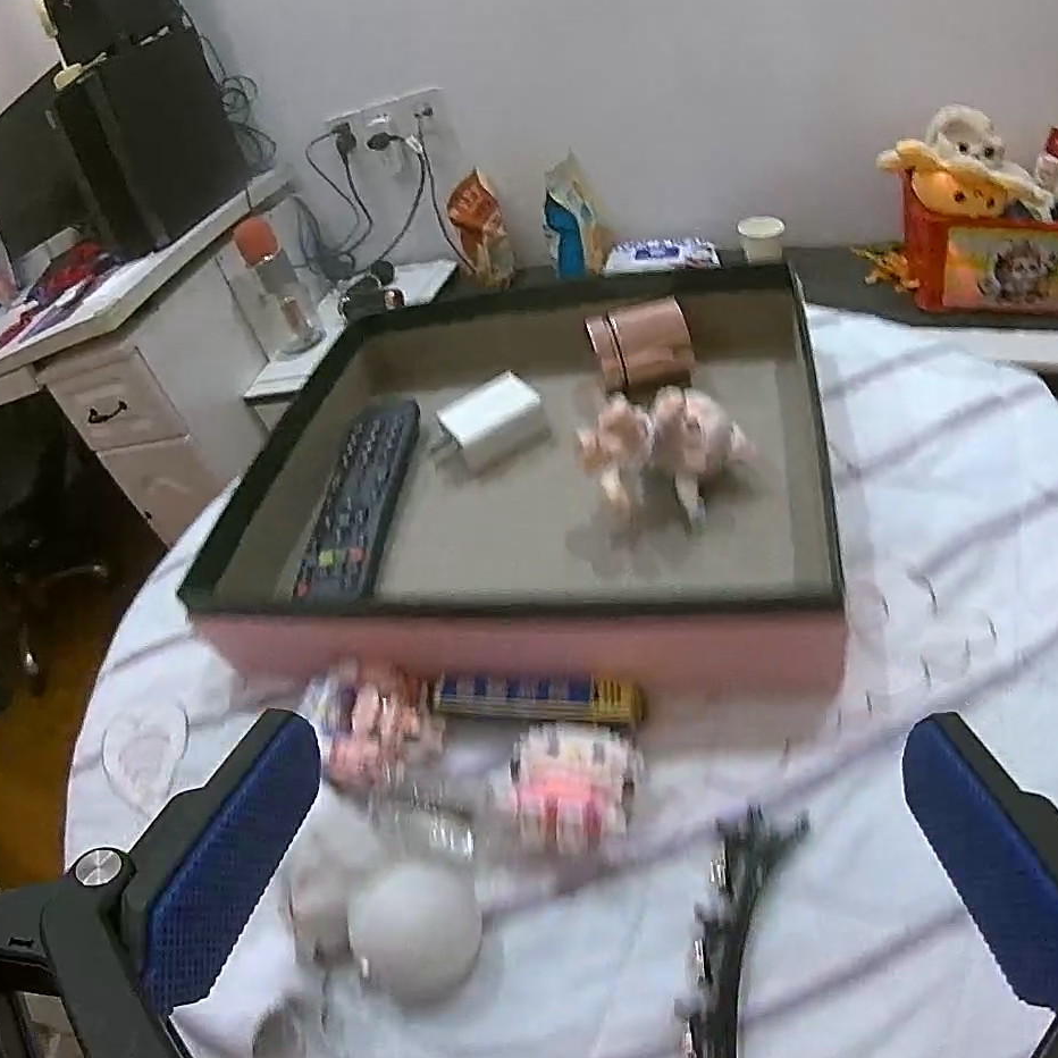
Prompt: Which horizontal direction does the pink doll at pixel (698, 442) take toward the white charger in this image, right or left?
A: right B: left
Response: B: left

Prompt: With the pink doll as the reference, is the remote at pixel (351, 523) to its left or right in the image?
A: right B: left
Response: B: left

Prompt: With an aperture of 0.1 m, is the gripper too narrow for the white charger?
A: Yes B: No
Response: B: No

